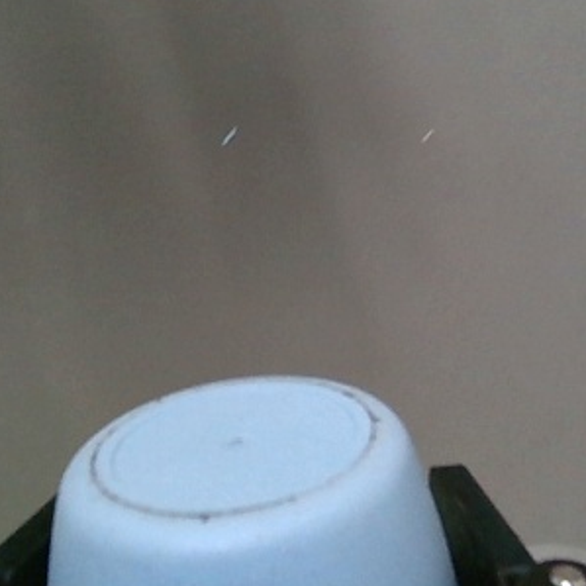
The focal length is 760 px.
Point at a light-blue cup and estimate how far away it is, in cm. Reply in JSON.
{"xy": [251, 551], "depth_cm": 10.2}
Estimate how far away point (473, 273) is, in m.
0.487
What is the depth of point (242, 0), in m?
0.557
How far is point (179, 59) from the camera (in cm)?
57.6
